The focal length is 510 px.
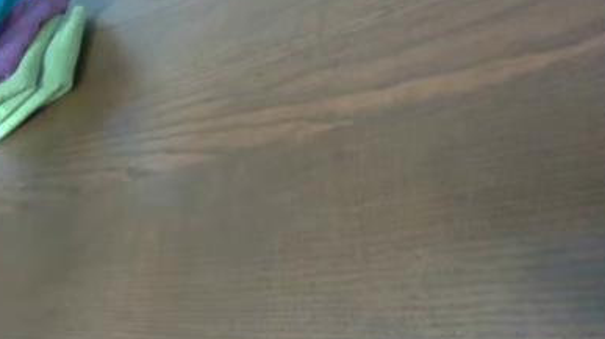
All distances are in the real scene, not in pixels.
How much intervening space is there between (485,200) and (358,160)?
0.077 metres

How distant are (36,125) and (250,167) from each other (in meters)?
0.341

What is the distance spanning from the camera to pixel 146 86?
0.469 m

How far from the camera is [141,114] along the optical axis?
449 mm

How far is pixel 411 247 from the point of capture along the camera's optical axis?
262mm

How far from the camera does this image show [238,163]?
35.6 cm

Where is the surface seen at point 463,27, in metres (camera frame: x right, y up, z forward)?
(0.093, 0.083, 0.315)

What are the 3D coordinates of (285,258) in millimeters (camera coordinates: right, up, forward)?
(-11, -53, 297)

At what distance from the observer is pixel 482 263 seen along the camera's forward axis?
24.2 cm

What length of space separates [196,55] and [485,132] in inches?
10.58

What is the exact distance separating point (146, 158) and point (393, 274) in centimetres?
24.3

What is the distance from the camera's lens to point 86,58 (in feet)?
1.849

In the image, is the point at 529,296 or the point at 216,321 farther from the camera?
the point at 216,321

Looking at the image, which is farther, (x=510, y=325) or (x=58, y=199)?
(x=58, y=199)

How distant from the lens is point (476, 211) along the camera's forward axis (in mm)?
256

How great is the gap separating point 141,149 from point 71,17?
0.833ft

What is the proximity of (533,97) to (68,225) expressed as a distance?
1.212ft

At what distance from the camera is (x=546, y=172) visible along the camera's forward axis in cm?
24.9

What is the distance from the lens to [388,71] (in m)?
0.328

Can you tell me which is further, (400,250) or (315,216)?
(315,216)

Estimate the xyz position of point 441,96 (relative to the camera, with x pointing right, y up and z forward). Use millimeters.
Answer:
(77, 41, 300)

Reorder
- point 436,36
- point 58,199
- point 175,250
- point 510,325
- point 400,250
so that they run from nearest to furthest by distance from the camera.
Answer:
1. point 510,325
2. point 400,250
3. point 436,36
4. point 175,250
5. point 58,199

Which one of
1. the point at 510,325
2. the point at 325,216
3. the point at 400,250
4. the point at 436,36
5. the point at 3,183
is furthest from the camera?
the point at 3,183
